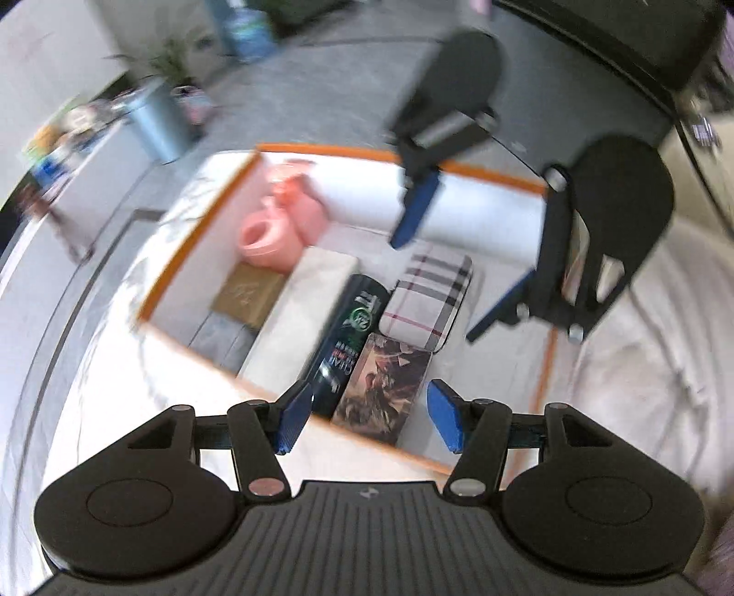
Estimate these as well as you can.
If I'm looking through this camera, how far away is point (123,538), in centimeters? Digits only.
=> 3.6
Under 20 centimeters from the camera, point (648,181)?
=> Yes
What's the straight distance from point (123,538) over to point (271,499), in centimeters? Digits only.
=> 3.0
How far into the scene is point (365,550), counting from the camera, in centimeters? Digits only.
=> 4.4
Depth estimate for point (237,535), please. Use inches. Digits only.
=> 1.8
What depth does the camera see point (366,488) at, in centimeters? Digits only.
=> 5.8
